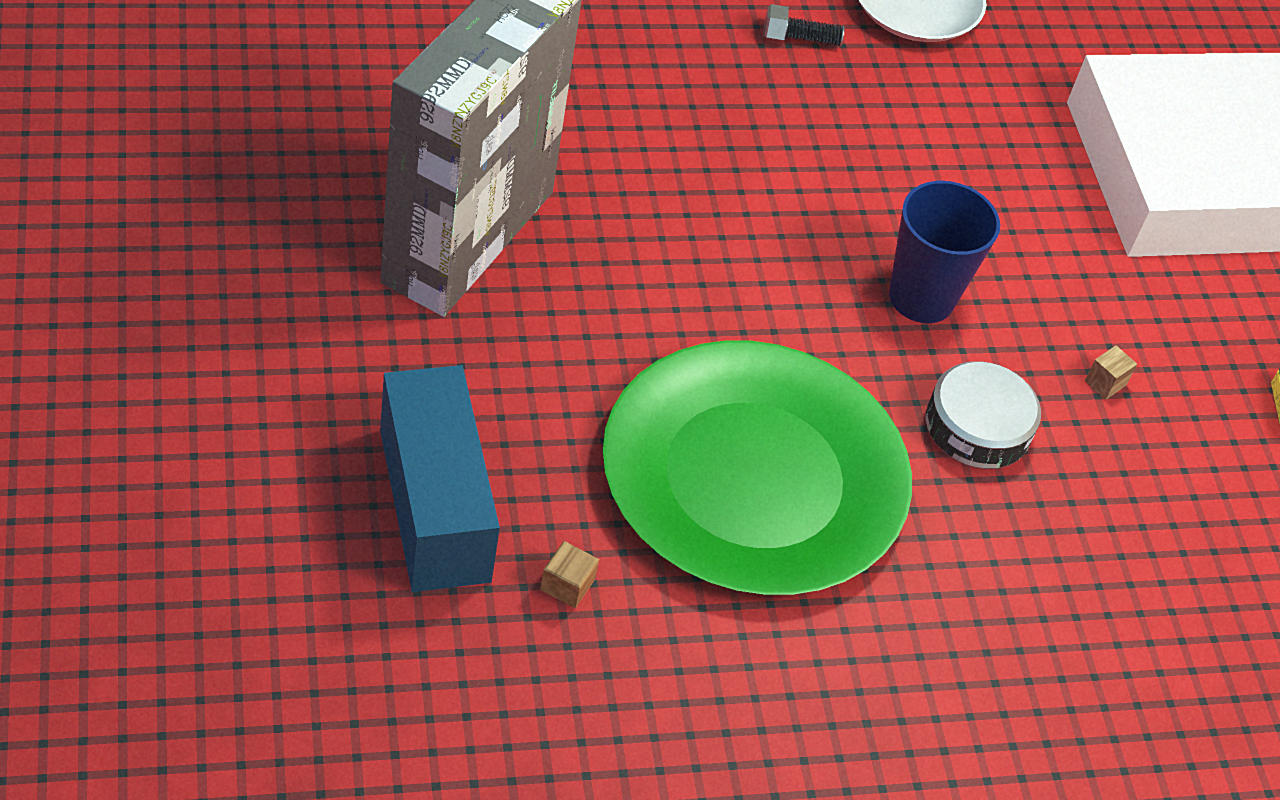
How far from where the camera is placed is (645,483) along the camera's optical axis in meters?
1.574

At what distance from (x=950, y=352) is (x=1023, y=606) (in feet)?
0.791

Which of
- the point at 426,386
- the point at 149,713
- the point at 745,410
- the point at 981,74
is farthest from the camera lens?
the point at 981,74

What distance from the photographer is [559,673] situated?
1.477 m

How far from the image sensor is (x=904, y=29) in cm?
193.6

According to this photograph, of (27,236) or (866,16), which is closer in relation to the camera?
(27,236)

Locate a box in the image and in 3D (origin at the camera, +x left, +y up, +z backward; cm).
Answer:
(474, 143), at (12.0, 18.6, -153.2)

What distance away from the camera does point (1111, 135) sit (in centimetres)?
182.1

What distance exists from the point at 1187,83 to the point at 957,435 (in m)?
0.457

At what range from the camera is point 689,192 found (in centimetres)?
177.8

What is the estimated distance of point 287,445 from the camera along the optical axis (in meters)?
1.564

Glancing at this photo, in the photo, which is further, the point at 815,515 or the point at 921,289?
the point at 921,289

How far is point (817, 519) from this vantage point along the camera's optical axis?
158.3 centimetres

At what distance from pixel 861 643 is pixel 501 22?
1.716 feet

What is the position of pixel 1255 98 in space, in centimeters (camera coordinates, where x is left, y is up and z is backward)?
(-54.1, 26.5, -185.9)

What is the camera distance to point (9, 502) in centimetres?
150.1

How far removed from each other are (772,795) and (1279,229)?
28.16 inches

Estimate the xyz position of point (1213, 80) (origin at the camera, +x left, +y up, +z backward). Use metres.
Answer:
(-0.506, 0.282, -1.866)

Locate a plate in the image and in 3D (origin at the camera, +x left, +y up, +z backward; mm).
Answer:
[757,467], at (-89, -51, -1605)
